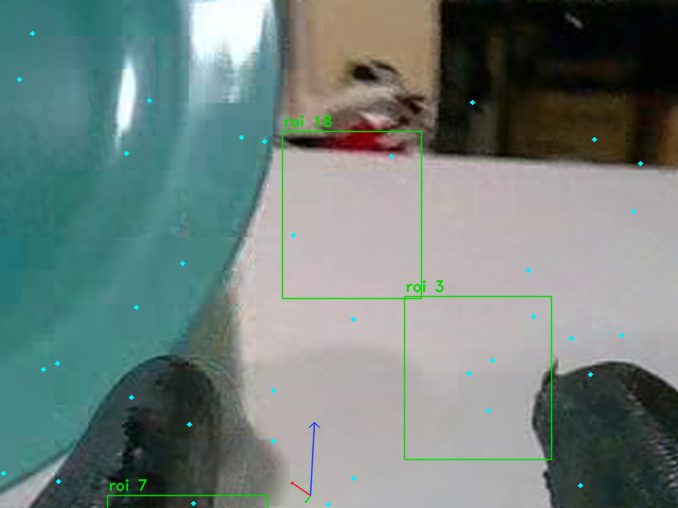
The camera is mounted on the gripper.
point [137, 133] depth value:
203 millimetres
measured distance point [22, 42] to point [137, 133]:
35 millimetres
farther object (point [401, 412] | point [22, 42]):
point [401, 412]
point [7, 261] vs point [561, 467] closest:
point [561, 467]
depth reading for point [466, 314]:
491 millimetres
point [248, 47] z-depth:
206 millimetres
